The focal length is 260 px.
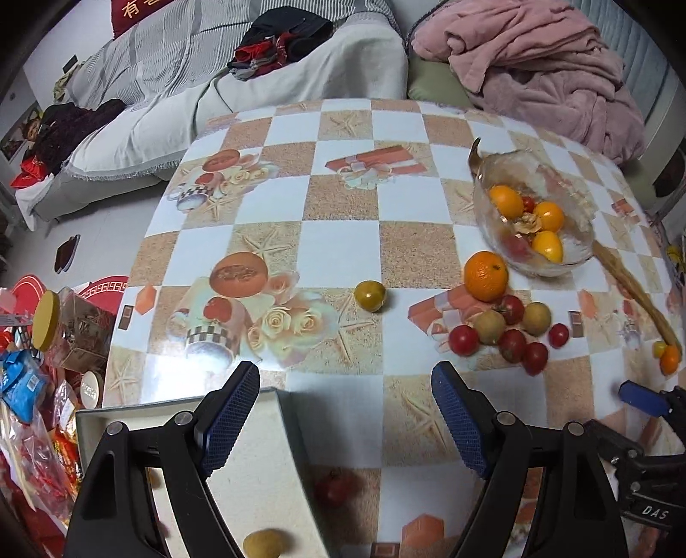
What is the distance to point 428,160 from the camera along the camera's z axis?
25.3cm

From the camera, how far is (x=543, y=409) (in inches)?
5.81

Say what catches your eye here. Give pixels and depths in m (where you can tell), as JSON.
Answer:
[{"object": "lidded jar", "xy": [46, 322]}, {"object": "lone greenish fruit", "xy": [369, 295], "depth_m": 0.174}, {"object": "brownish fruit", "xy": [263, 543]}]

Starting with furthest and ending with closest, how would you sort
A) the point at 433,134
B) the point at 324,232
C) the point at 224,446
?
the point at 433,134, the point at 324,232, the point at 224,446

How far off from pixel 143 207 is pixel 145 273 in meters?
1.231

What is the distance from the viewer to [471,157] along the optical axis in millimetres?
237

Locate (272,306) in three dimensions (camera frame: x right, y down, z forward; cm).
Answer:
(-5.5, 1.0, 19.3)

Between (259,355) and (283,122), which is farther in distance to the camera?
(283,122)

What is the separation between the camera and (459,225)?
21.7 centimetres

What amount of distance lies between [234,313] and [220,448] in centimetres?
13.5

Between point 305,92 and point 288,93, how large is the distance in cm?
5.2

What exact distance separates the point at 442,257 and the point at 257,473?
21.4cm

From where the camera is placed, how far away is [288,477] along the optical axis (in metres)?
0.140

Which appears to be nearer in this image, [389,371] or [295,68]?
[389,371]

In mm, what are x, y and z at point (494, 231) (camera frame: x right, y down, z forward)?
(114, -47, 176)

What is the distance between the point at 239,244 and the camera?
0.217 meters

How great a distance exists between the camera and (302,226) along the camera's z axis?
221 millimetres

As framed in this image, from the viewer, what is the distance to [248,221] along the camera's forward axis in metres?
0.227
